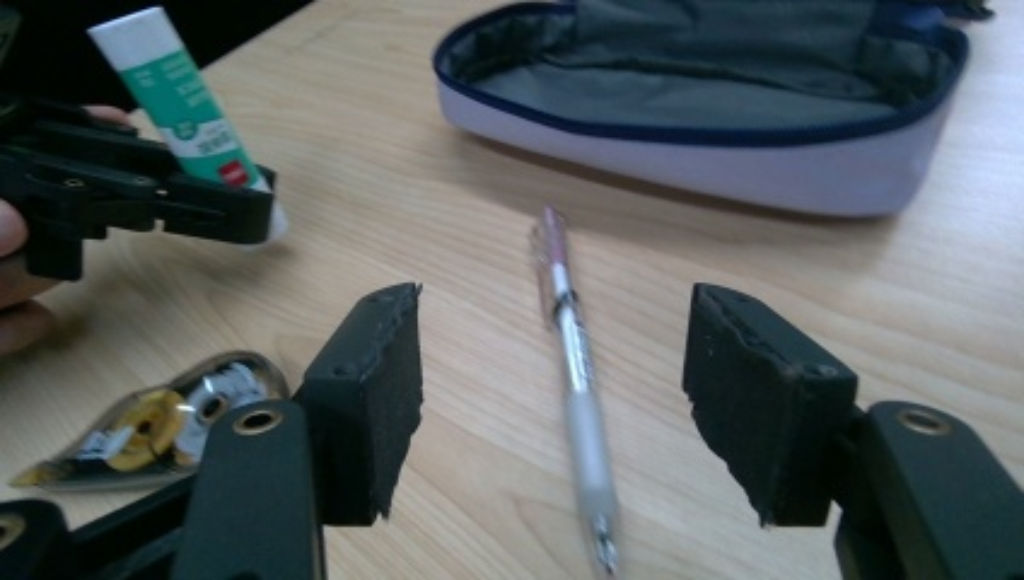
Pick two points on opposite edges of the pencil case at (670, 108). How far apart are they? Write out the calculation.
True size ~ 19.8 cm
Edges: (440, 108), (950, 108)
Size in pixels = 950 - 440 = 510 px
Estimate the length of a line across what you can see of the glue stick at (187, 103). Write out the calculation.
True size ~ 2.4 cm
Edges: (156, 125), (208, 90)
Size in pixels = sqrt((208 - 156)**2 + (125 - 90)**2) = 63 px
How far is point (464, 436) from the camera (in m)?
0.18
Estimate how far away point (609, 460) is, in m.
0.15
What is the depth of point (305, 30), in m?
0.46
